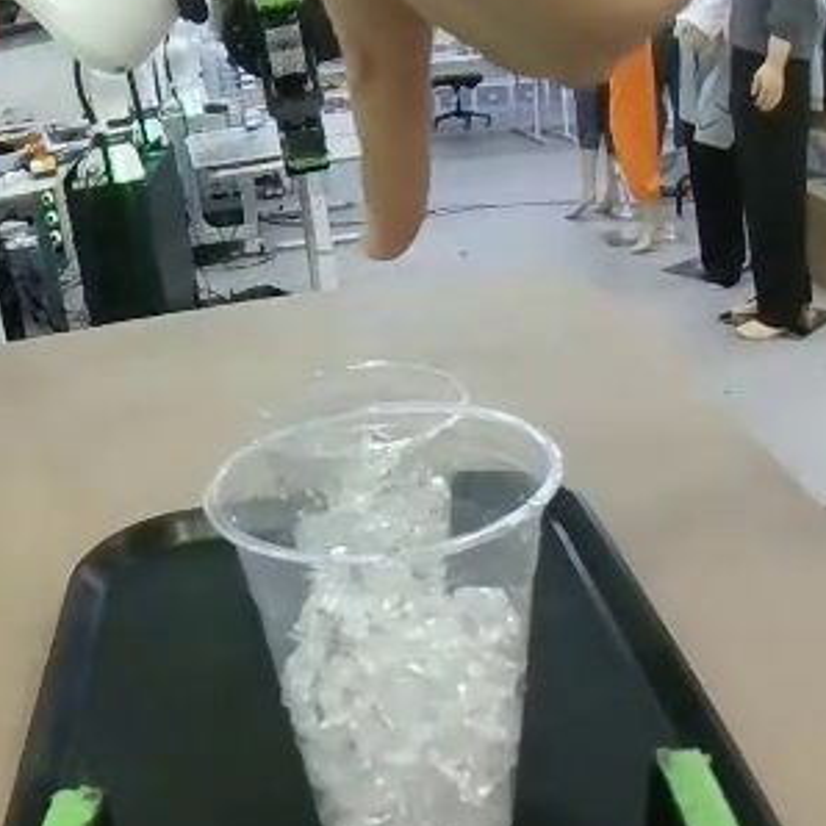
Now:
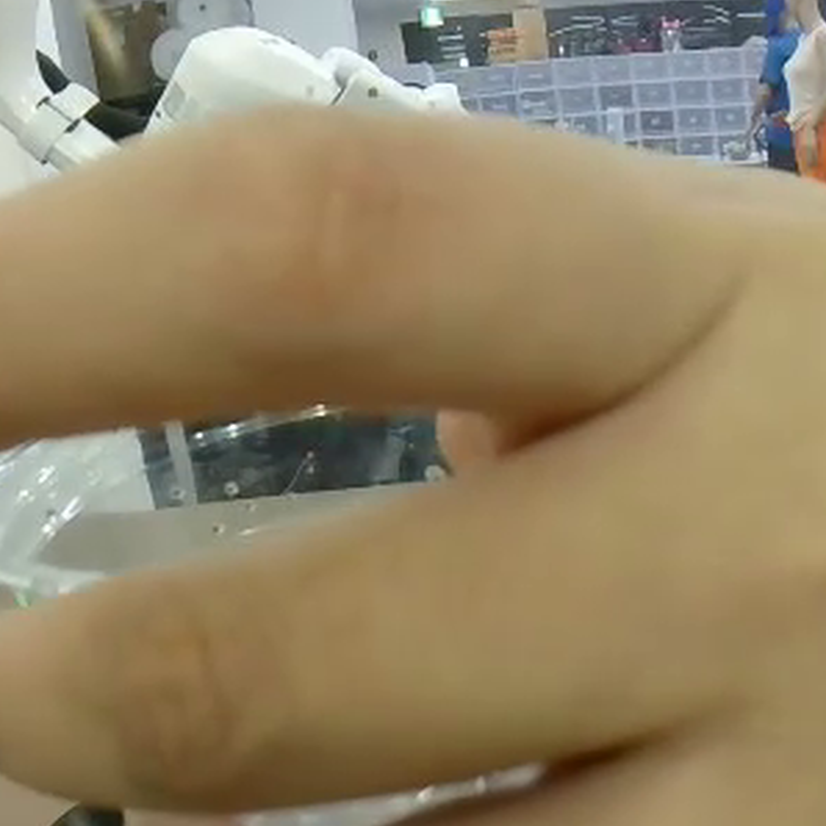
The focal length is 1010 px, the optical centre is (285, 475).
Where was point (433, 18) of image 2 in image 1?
out of view
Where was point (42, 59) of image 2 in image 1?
out of view
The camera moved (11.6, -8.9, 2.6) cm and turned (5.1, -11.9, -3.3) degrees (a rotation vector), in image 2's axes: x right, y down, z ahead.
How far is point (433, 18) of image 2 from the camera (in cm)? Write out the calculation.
Same point in image 1: out of view, so can't triangulate
Depth by eye ≈ 512.1 cm
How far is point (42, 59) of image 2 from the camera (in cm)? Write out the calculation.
Same point in image 1: out of view, so can't triangulate
Depth by eye ≈ 70.7 cm
